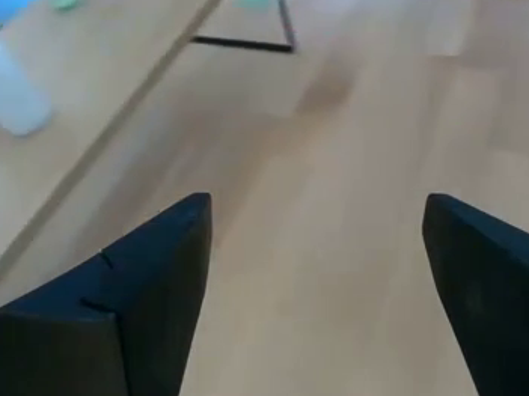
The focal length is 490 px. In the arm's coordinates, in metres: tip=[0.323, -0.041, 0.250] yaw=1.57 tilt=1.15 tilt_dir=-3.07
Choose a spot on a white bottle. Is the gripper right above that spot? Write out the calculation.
White bottle: at (15, 103)
Going straight down, the gripper lands: below the image
Offset right in the image ≈ -0.197 m
Offset up in the image ≈ 0.182 m
Image right, in the arm's axes = (cos(yaw), sin(yaw)) = (cos(1.57), sin(1.57)) = (0.001, 1.000)
Image up, in the arm's axes = (-sin(yaw), cos(yaw)) = (-1.000, 0.001)
Move = offset right × image right + offset up × image up = -0.197 × (0.001, 1.000) + 0.182 × (-1.000, 0.001) = (-0.182, -0.197) m
Target = tip + move = (0.323, -0.041) + (-0.182, -0.197) = (0.141, -0.238) m
Distance to move = √((-0.182)² + (-0.197)²) = 0.268 m
Lined up (within 0.02 m)? 0.268 ≥ 0.02, so no
